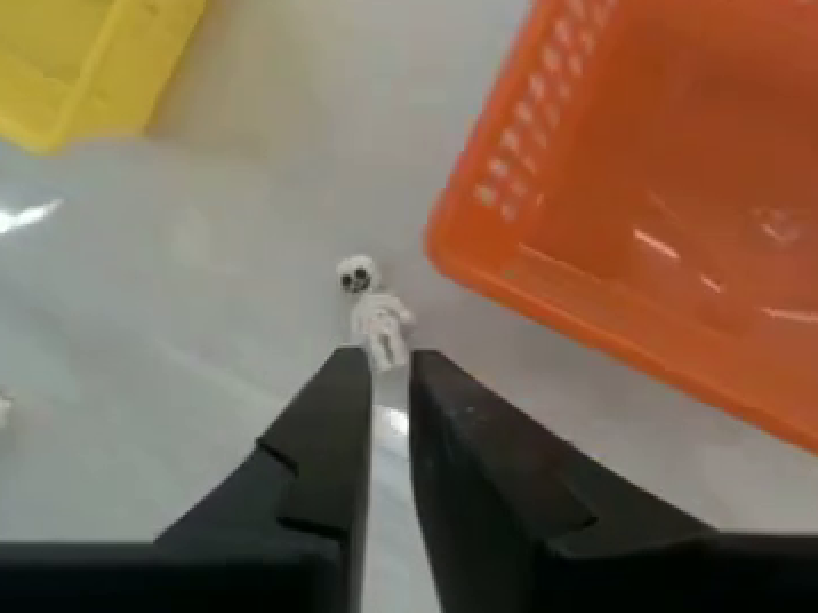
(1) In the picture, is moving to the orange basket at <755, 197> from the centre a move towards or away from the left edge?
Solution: Away from
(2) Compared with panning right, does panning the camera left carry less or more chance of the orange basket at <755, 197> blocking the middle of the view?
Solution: Less
